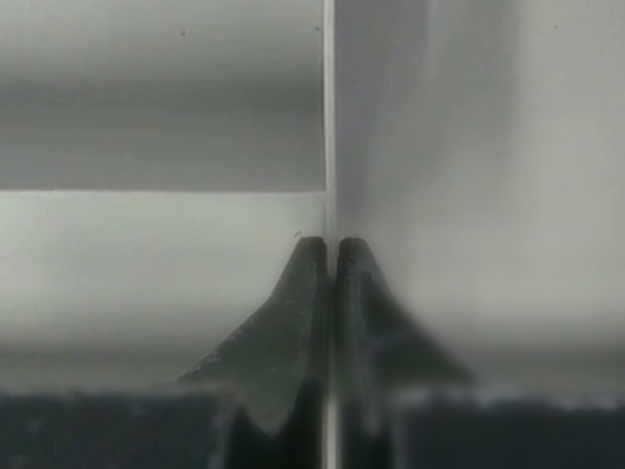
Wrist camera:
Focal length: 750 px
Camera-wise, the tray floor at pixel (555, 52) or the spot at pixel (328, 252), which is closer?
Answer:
the spot at pixel (328, 252)
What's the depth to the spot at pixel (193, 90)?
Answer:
around 6 in
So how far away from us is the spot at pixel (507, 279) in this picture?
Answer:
around 7 in
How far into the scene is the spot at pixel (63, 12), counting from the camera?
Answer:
around 6 in
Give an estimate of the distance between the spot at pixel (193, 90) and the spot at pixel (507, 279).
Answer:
around 4 in
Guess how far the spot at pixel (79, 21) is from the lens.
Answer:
around 6 in
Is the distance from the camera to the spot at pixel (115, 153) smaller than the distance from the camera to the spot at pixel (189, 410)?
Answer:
no
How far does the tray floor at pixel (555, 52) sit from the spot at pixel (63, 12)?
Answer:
around 4 in
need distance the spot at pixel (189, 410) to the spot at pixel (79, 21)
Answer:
around 5 in
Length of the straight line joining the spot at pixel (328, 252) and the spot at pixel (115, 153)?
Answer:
around 2 in
